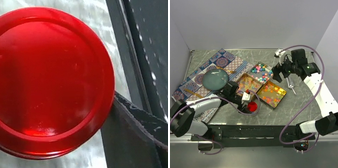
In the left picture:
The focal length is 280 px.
the red lid near (38, 81) depth value (meters) = 0.111
the red lid near (38, 81) → pixel (89, 108) length (meters) = 0.023
estimated depth of pixel (142, 164) (meters) = 0.084
range to pixel (107, 156) (meters) = 0.132
